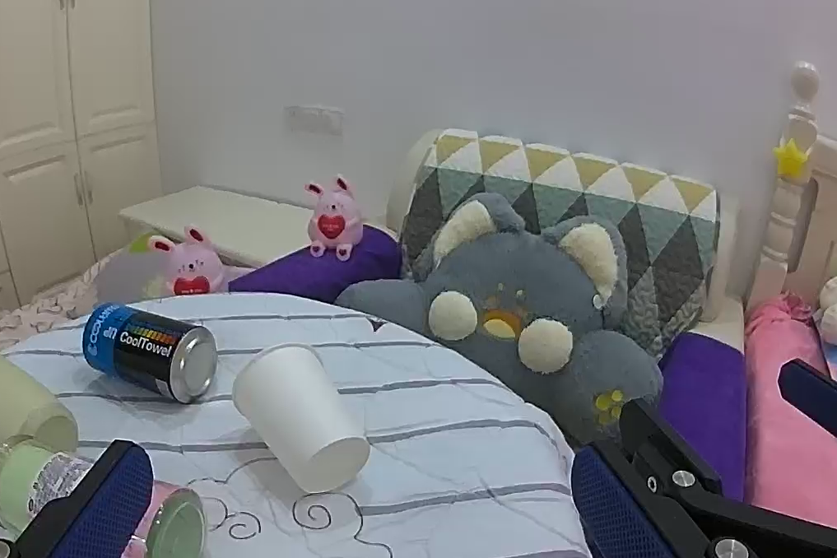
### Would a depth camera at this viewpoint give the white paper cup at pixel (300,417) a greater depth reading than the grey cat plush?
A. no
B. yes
A

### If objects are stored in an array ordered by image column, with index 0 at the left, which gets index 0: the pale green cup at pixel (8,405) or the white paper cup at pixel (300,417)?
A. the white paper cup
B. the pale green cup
B

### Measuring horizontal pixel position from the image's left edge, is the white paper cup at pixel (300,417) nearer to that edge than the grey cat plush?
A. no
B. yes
B

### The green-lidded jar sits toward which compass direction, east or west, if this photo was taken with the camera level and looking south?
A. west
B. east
B

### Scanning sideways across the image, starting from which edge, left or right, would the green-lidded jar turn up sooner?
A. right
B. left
B

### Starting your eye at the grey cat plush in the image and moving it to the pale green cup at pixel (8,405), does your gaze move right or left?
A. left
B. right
A

